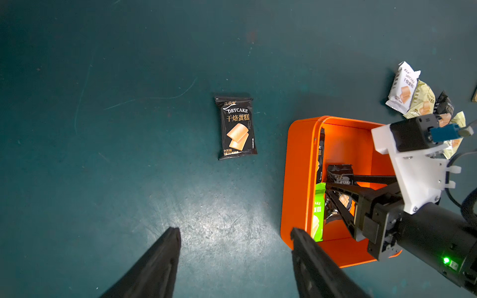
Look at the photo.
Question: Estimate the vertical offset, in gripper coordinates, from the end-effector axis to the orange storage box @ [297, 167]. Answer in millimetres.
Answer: 38 mm down.

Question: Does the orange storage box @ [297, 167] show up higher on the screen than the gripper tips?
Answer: Yes.

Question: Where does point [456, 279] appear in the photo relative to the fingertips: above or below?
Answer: Below.

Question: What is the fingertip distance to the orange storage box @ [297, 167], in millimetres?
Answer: Roughly 154 mm.

